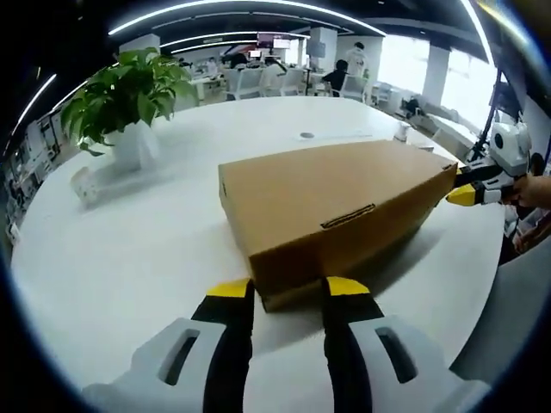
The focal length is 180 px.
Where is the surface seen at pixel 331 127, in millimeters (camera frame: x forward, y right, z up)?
(560, 159, 241)

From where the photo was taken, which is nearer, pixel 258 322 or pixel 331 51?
pixel 258 322

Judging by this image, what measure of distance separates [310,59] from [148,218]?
3.965 metres

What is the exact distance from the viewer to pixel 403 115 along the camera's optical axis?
140.49 inches

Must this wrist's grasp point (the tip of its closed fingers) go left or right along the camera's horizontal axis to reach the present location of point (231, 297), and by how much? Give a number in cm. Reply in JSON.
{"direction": "left", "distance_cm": 2.4}

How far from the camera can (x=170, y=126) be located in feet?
1.919

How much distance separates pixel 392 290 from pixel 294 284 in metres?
0.163

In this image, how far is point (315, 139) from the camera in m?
0.474

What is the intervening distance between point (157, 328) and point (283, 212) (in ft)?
0.666

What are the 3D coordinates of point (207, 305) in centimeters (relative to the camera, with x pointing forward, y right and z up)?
(7.2, -3.7, -5.1)

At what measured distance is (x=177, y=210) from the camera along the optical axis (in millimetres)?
269

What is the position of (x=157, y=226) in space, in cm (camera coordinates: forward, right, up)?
(24.0, -20.0, -4.2)

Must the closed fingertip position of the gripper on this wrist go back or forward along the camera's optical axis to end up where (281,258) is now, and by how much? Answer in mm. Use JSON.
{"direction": "back", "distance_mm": 34}

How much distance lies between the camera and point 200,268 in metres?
0.200

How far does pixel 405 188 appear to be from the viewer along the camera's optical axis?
4.91 inches

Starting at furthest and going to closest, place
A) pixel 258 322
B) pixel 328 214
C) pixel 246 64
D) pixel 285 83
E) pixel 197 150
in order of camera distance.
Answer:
pixel 285 83, pixel 246 64, pixel 197 150, pixel 258 322, pixel 328 214

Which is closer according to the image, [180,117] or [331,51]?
[180,117]

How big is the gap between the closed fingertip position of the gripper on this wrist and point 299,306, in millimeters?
84

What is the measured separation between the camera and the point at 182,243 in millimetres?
225

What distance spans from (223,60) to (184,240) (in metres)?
6.491

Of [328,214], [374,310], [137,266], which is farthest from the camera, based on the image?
[137,266]

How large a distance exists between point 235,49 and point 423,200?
6.694 m

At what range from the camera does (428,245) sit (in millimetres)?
227

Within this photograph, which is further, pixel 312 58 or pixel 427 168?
pixel 312 58

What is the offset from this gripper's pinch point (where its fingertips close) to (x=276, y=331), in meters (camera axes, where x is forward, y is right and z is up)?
(0.028, -0.004, -0.084)

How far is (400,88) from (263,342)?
554.8 centimetres

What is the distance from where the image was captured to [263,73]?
2236mm
